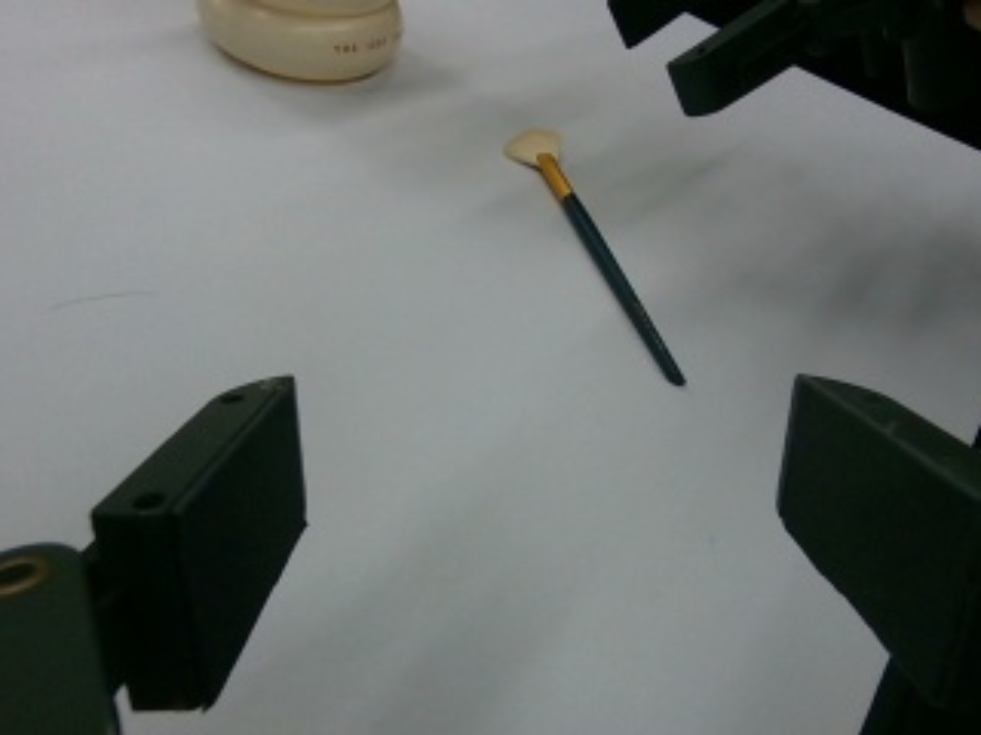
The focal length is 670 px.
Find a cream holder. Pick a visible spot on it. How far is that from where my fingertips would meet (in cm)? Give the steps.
Where the fingertips would meet: pixel (550, 405), depth ≈ 11.2 cm
Cream holder: pixel (308, 38), depth ≈ 30.6 cm
Ahead = object depth - fingertip depth = 30.6 - 11.2 = 19.4 cm
Right of the fingertips ≈ -9.4 cm
Down from the fingertips ≈ -15.9 cm
Straight-line distance = √(ahead² + right² + down²) = √(19.4² + (-9.4)² + (-15.9)²) = 26.8 cm
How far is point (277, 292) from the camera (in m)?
0.227
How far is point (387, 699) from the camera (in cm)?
14.9
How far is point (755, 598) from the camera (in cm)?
18.9
